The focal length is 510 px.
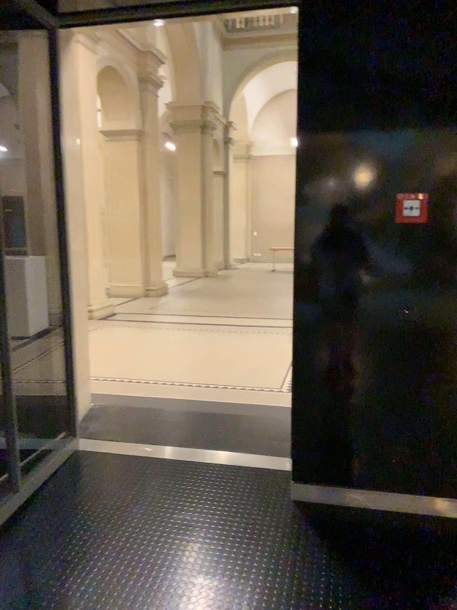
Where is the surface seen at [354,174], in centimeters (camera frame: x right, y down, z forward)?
(57, -59, 230)

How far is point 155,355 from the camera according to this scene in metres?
4.92

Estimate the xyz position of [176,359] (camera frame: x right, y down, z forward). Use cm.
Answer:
(-51, 54, 485)

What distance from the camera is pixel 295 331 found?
8.06 feet

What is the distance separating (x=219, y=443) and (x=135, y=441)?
54 cm

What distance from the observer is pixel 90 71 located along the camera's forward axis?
3.61 m

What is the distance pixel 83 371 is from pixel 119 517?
148 centimetres

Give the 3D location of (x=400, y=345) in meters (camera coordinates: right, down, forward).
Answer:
(0.80, 0.20, 2.37)

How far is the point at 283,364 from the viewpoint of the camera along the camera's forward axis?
4793mm

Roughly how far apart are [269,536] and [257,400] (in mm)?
1775

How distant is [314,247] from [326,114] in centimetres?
60

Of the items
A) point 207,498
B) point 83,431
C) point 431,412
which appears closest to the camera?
point 431,412

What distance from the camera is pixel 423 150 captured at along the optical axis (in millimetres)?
2217

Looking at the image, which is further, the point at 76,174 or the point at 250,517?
the point at 76,174

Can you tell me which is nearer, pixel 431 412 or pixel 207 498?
pixel 431 412

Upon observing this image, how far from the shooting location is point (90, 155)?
370 cm

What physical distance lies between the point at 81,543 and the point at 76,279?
189 cm

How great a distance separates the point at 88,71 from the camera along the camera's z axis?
3.58 m

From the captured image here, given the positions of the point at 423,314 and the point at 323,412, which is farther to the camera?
the point at 323,412

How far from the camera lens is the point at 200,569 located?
209 cm

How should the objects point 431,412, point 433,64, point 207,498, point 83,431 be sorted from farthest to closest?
point 83,431
point 207,498
point 431,412
point 433,64

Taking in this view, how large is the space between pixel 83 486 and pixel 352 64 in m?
2.48

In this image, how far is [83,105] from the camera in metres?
3.56
